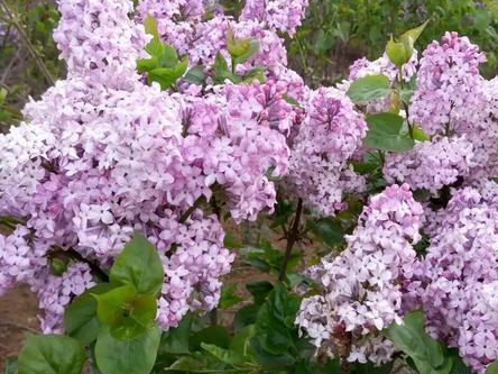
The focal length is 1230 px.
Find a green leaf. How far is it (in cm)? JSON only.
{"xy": [420, 348], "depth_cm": 100.9}
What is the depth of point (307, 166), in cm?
116.8
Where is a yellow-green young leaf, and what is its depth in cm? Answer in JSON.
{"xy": [127, 358], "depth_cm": 93.0}
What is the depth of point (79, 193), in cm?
97.7
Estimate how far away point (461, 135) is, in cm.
120.6
